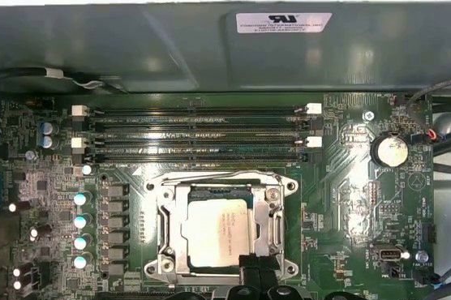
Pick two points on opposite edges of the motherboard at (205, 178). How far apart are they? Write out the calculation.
Real size ≈ 13.7 cm
Opposite edges: (204, 94), (207, 295)
Apparent size = √((207 - 204)² + (295 - 94)²) = 201 px
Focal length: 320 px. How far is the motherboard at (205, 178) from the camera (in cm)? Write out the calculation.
Distance from the camera = focal length × real size / apparent size = 320 × 13.7 / 201 = 21.8 cm
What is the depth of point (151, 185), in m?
0.22
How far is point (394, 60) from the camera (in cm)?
15.0
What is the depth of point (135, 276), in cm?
21.9
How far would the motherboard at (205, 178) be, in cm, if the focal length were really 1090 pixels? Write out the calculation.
Distance from the camera = focal length × real size / apparent size = 1090 × 13.7 / 201 = 74.3 cm
